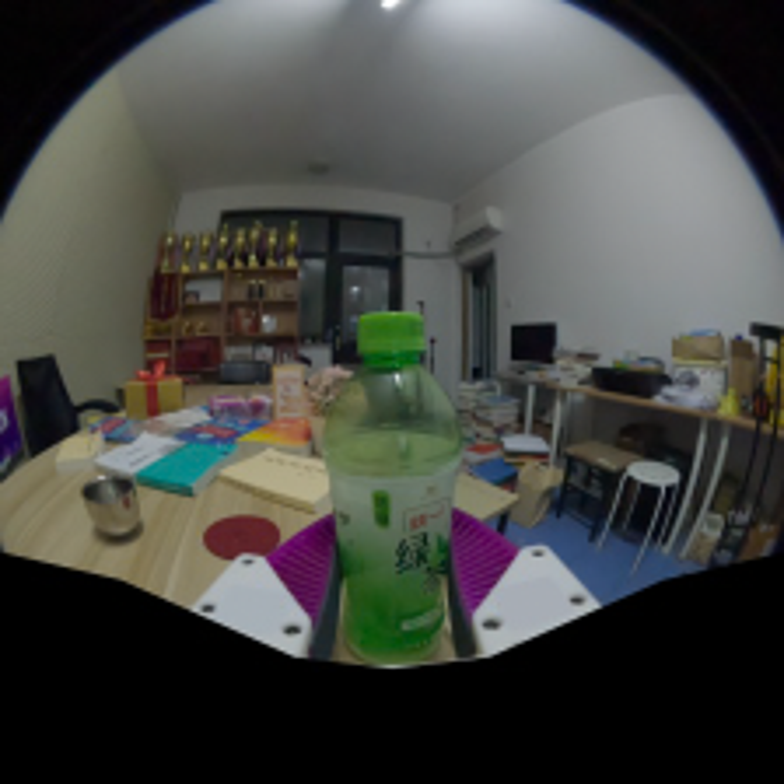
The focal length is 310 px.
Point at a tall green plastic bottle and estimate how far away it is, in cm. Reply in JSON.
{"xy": [393, 446], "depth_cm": 9.7}
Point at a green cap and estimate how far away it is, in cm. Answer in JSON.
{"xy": [379, 334], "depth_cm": 10.4}
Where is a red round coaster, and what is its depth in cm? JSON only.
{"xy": [229, 537], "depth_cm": 26.2}
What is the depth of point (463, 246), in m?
3.63
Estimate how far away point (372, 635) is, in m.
0.11
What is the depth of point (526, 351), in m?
2.61
